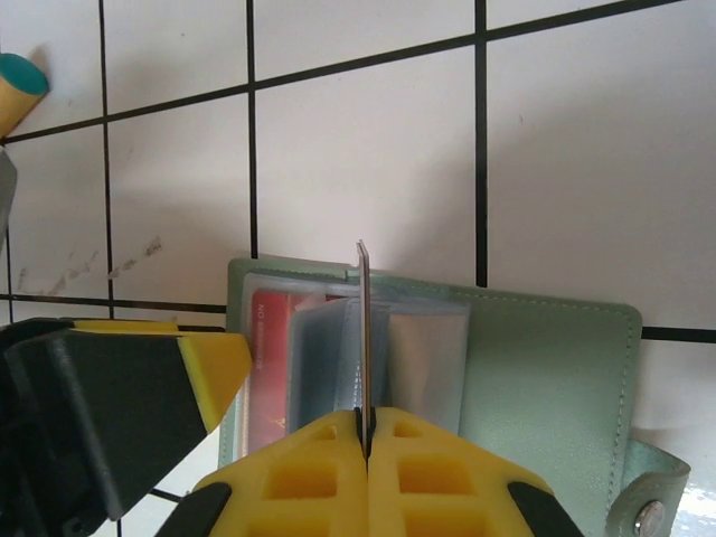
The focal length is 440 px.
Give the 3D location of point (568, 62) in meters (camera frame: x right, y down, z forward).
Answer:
(0.068, -0.068, 0.141)

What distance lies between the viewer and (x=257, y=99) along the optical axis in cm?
19.4

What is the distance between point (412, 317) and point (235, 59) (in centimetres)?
14.2

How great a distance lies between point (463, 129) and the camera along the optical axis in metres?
0.156

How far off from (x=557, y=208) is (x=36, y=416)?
17.6 centimetres

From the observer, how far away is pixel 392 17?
0.166m

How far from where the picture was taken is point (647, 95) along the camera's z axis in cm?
13.2

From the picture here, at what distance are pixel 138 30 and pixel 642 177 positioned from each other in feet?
0.784

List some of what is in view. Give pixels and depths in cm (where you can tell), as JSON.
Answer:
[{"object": "dark grey card", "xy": [363, 324]}, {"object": "tiles", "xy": [370, 144], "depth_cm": 17.2}, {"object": "open card holder", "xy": [547, 370], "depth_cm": 14.0}]

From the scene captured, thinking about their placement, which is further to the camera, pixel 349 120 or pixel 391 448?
pixel 349 120

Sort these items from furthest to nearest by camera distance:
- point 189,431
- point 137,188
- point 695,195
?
point 137,188 → point 189,431 → point 695,195

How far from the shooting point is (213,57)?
20.4 cm

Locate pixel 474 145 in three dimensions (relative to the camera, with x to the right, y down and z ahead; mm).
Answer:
(41, -45, 155)

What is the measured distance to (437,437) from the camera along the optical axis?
77 millimetres

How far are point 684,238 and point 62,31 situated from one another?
1.046 feet

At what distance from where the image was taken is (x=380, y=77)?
0.169 m

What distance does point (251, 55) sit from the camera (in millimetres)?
194

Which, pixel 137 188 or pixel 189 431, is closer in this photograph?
pixel 189 431
